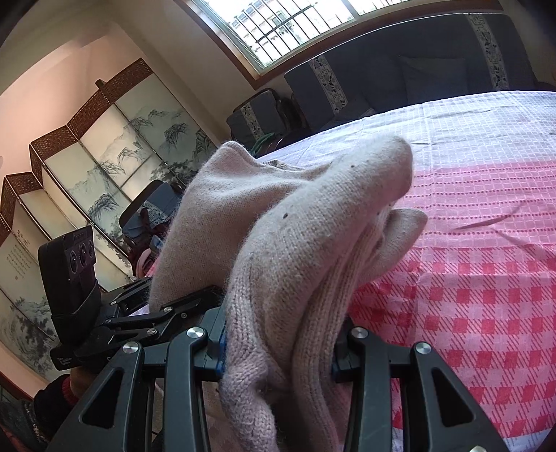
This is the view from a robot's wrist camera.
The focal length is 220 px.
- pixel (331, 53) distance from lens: 0.920m
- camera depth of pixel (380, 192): 0.078m
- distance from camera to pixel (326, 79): 1.050m
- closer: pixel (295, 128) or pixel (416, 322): pixel (416, 322)
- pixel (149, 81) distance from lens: 1.498m
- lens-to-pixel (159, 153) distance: 1.726m
